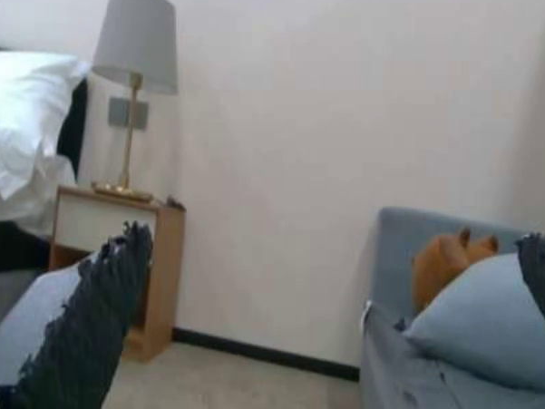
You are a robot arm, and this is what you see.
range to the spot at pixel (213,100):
2.00m
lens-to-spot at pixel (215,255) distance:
1.96m
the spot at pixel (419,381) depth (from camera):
0.73m
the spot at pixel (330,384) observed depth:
1.77m
